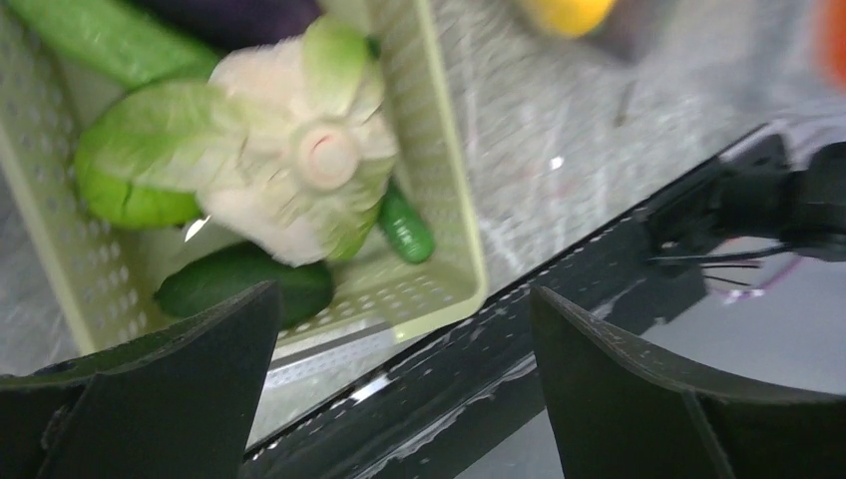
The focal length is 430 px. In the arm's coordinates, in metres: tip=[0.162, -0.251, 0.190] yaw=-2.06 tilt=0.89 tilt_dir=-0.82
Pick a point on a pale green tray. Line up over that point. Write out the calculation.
Pale green tray: at (107, 264)
Where the gripper would land: (342, 260)
Offset right in the picture ≈ -0.124 m
Offset up in the picture ≈ -0.001 m
Picture right, in the arm's axes = (cos(yaw), sin(yaw)) = (cos(-2.06), sin(-2.06)) = (-0.470, -0.883)
Picture up, in the arm's axes = (-sin(yaw), cos(yaw)) = (0.883, -0.470)
Move = offset right · picture right + offset up · picture up = -0.124 · (-0.470, -0.883) + (-0.001) · (0.883, -0.470) = (0.057, 0.110) m
Goal = tip + move = (0.162, -0.251) + (0.057, 0.110) = (0.219, -0.141) m
Distance to move = √(0.057² + 0.110²) = 0.124 m
Lined up before moving (within 0.02 m)? 0.124 ≥ 0.02, so no
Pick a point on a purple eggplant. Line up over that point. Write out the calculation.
Purple eggplant: at (233, 24)
Where the gripper would land: (342, 260)
Offset right in the picture ≈ -0.057 m
Offset up in the picture ≈ 0.129 m
Picture right, in the arm's axes = (cos(yaw), sin(yaw)) = (cos(-2.06), sin(-2.06)) = (-0.470, -0.883)
Picture up, in the arm's axes = (-sin(yaw), cos(yaw)) = (0.883, -0.470)
Move = offset right · picture right + offset up · picture up = -0.057 · (-0.470, -0.883) + 0.129 · (0.883, -0.470) = (0.141, -0.010) m
Goal = tip + move = (0.162, -0.251) + (0.141, -0.010) = (0.303, -0.261) m
Distance to move = √(0.141² + (-0.010)²) = 0.141 m
Lined up before moving (within 0.02 m)? 0.141 ≥ 0.02, so no
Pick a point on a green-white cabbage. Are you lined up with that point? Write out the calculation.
Green-white cabbage: at (271, 139)
Where the gripper would land: (342, 260)
Offset right in the picture ≈ -0.039 m
Offset up in the picture ≈ 0.063 m
Picture right, in the arm's axes = (cos(yaw), sin(yaw)) = (cos(-2.06), sin(-2.06)) = (-0.470, -0.883)
Picture up, in the arm's axes = (-sin(yaw), cos(yaw)) = (0.883, -0.470)
Move = offset right · picture right + offset up · picture up = -0.039 · (-0.470, -0.883) + 0.063 · (0.883, -0.470) = (0.074, 0.005) m
Goal = tip + move = (0.162, -0.251) + (0.074, 0.005) = (0.236, -0.246) m
Distance to move = √(0.074² + 0.005²) = 0.074 m
Lined up (within 0.02 m)? 0.074 ≥ 0.02, so no
